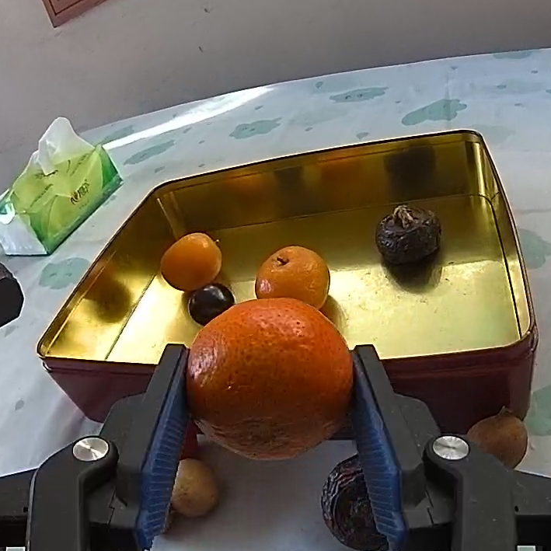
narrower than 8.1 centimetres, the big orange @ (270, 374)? yes
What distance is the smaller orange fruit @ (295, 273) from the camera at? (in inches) Its depth is about 9.6 inches.
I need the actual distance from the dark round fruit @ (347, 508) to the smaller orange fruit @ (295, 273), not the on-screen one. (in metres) 0.126 metres or so.
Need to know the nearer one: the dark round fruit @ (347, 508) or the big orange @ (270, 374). The nearer one is the big orange.
